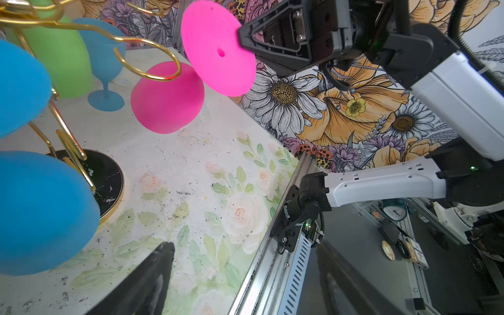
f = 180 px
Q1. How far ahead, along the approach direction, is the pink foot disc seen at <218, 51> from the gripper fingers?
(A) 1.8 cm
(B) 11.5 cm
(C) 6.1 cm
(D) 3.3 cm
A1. (B) 11.5 cm

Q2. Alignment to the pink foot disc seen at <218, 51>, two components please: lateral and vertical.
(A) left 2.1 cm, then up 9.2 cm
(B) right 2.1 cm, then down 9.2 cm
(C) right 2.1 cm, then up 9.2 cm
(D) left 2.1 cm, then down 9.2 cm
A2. (A) left 2.1 cm, then up 9.2 cm

